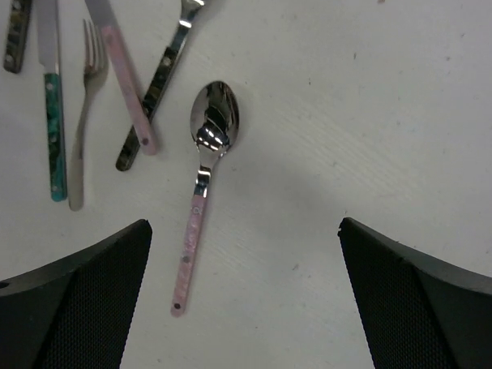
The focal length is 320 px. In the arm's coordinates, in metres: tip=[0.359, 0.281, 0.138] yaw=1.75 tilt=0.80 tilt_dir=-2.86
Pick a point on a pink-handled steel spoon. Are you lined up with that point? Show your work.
Pink-handled steel spoon: pixel (202, 195)
Going straight down, the gripper lands at: (263, 187)
Offset right in the picture ≈ -0.053 m
Offset up in the picture ≈ -0.007 m
Picture right, in the arm's axes = (cos(yaw), sin(yaw)) = (cos(1.75), sin(1.75)) = (-0.178, 0.984)
Picture up, in the arm's axes = (-sin(yaw), cos(yaw)) = (-0.984, -0.178)
Move = offset right × picture right + offset up × picture up = -0.053 × (-0.178, 0.984) + (-0.007) × (-0.984, -0.178) = (0.016, -0.051) m
New position = tip + move = (0.359, 0.281) + (0.016, -0.051) = (0.375, 0.230) m
Length of the move = √(0.016² + (-0.051)²) = 0.053 m
Lined up (within 0.02 m)? 0.053 ≥ 0.02, so no
